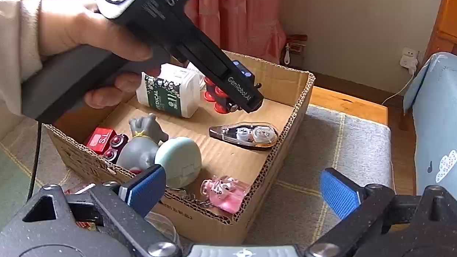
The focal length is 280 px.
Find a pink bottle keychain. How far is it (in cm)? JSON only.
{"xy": [225, 192], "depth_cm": 25.6}
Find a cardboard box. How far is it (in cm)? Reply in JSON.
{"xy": [285, 88], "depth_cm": 39.7}
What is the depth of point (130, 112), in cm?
37.1
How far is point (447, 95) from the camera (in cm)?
72.8
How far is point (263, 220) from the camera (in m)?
0.272
